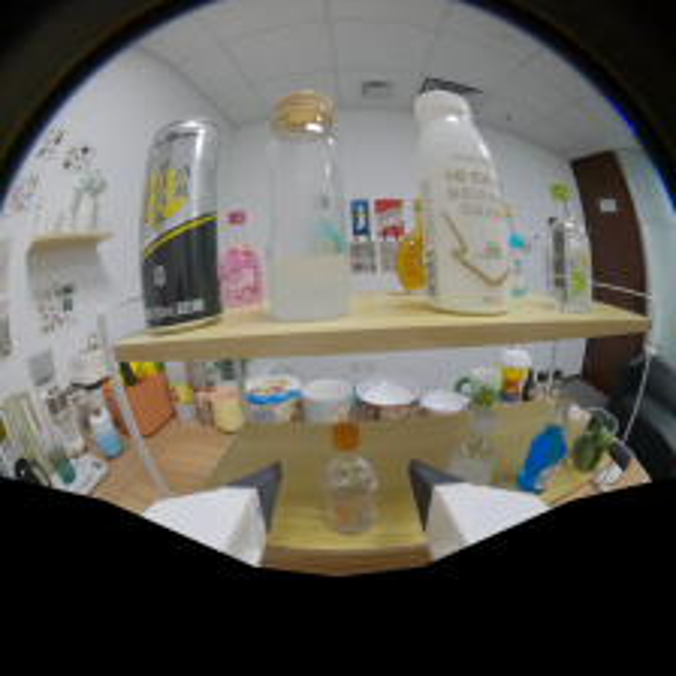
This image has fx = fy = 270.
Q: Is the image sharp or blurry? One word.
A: Blurry
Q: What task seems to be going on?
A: Picking up a small bottle
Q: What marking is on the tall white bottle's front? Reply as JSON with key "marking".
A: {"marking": "gold arrow-like line and lettering"}
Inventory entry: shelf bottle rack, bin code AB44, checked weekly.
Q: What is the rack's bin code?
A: AB44
Q: In this image, which is closer: the two-tier wooden shelf at <393, 327> or the orange cap at <345, 436>?
A: The two-tier wooden shelf
